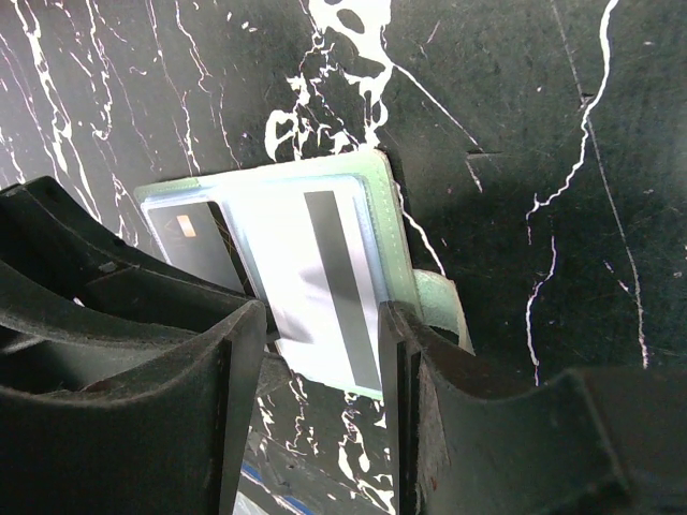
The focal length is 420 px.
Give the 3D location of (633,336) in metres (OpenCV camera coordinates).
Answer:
(0.076, 0.020, 0.109)

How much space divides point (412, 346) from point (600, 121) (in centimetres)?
6.5

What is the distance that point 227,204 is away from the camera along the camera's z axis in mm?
172

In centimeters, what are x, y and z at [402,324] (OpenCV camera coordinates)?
(1.6, 1.7, 11.7)

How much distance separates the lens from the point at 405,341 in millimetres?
103

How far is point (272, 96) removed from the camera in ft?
0.480

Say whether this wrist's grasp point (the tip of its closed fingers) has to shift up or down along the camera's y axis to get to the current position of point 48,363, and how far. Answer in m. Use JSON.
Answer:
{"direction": "down", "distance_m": 0.018}

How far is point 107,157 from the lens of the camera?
242 millimetres

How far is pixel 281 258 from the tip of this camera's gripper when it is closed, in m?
0.031

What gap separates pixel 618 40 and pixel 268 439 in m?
0.285

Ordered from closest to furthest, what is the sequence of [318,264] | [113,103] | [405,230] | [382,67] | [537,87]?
[537,87] → [382,67] → [405,230] → [318,264] → [113,103]

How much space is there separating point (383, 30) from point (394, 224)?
5.5cm

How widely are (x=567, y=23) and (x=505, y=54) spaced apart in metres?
0.014

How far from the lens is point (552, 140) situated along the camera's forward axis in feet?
0.327

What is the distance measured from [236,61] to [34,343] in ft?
0.386

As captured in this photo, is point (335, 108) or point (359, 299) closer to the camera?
point (335, 108)

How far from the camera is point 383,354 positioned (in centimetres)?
13.9

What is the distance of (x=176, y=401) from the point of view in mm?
65

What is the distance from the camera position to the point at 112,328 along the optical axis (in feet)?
0.461

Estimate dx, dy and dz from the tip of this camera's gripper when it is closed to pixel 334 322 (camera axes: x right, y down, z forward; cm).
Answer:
(0.4, 0.7, 1.8)

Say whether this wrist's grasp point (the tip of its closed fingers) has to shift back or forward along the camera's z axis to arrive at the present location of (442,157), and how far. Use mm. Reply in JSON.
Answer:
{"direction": "back", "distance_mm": 31}

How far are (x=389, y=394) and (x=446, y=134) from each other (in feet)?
0.250

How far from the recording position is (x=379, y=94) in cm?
12.1

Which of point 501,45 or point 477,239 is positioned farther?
point 477,239

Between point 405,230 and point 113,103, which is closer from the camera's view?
point 405,230

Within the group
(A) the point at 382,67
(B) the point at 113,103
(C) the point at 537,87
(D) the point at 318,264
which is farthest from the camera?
(B) the point at 113,103

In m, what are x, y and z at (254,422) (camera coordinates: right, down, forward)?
(-0.061, 0.111, 0.289)
